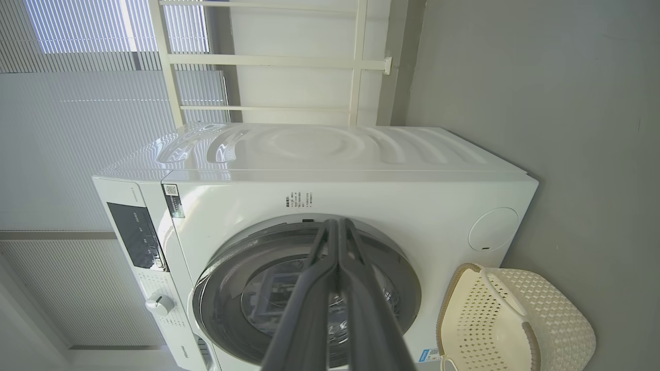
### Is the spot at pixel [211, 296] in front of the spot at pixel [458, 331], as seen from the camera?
yes

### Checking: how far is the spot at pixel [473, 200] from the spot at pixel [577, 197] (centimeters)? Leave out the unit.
16

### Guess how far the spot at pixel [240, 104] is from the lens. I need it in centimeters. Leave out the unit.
105

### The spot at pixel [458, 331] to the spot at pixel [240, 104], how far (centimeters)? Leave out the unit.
107

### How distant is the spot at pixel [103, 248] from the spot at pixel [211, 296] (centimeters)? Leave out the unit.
132

